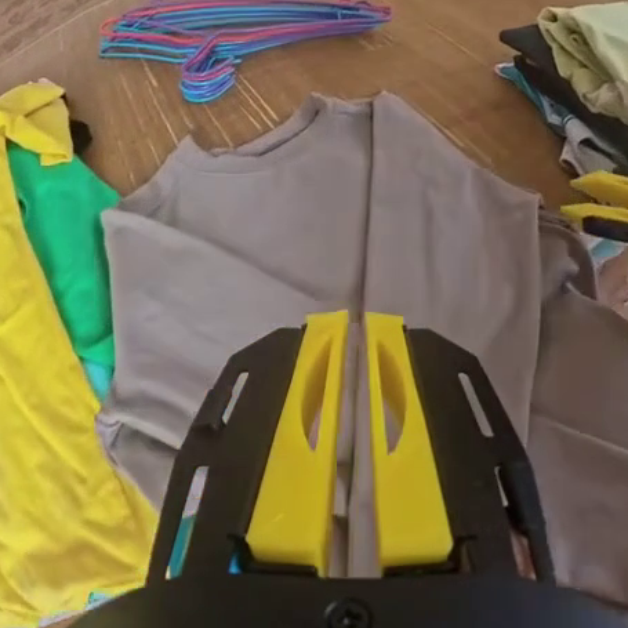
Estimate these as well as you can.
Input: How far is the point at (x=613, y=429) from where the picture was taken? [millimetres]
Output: The depth is 257 millimetres.
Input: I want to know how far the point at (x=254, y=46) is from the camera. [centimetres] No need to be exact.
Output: I'd estimate 52 centimetres.
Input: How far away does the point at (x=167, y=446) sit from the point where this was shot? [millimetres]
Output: The depth is 283 millimetres.
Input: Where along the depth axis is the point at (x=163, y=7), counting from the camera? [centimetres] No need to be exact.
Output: About 55 centimetres from the camera.
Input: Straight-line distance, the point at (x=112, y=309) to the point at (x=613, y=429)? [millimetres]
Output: ~441 millimetres
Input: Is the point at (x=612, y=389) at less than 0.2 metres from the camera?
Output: Nope
